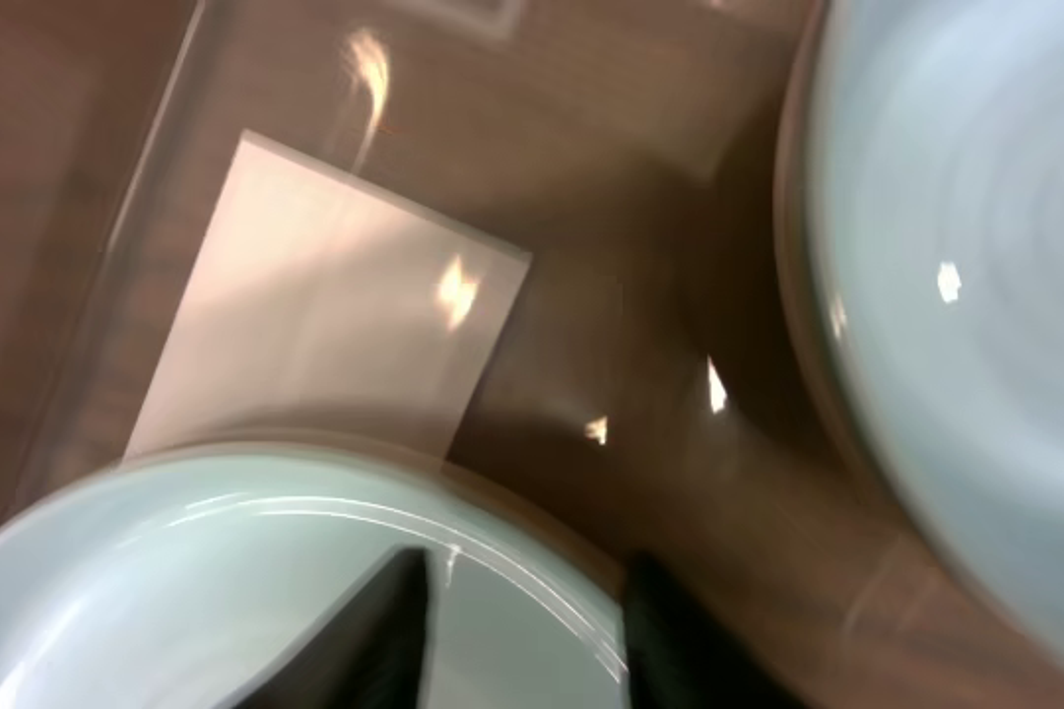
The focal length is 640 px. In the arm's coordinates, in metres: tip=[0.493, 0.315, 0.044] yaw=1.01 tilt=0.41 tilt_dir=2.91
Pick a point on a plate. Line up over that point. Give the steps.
Plate: pixel (140, 591)
Spot straight below the gripper: (543, 504)
Error right in the picture ≈ -0.089 m
Error up in the picture ≈ -0.020 m
Picture right, in the arm's axes = (cos(yaw), sin(yaw)) = (cos(1.01), sin(1.01)) = (0.532, 0.847)
Picture up, in the arm's axes = (-sin(yaw), cos(yaw)) = (-0.847, 0.532)
Move = error right × picture right + error up × picture up = -0.089 × (0.532, 0.847) + (-0.020) × (-0.847, 0.532) = (-0.030, -0.086) m
Goal = tip + move = (0.493, 0.315) + (-0.030, -0.086) = (0.463, 0.229) m
Distance to move = √((-0.030)² + (-0.086)²) = 0.091 m
Lined up to begin with (within 0.02 m)? 0.091 ≥ 0.02, so no
